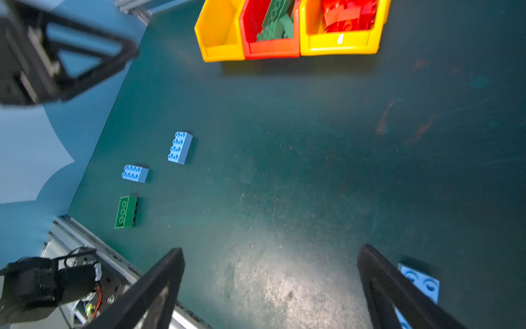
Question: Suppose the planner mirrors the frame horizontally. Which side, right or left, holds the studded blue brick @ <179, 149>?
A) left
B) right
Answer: B) right

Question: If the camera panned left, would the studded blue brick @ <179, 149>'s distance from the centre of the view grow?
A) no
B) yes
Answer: A) no

